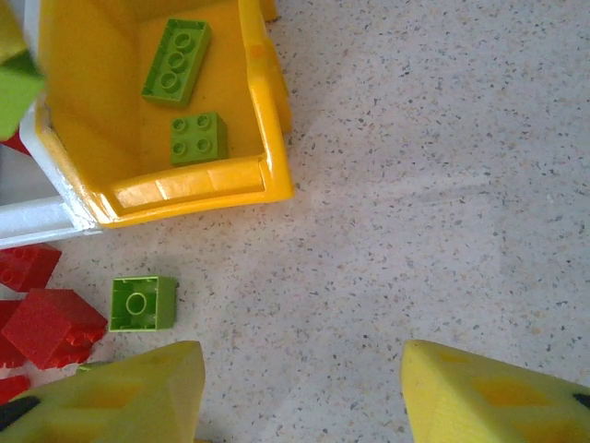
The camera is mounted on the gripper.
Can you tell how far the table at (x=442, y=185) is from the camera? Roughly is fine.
22 cm
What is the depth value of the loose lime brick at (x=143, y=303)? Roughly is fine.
22 cm
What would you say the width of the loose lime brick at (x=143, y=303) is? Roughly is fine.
4 cm
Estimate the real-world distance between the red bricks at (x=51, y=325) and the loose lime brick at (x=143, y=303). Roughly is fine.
5 cm
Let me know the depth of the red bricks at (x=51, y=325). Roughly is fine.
21 cm
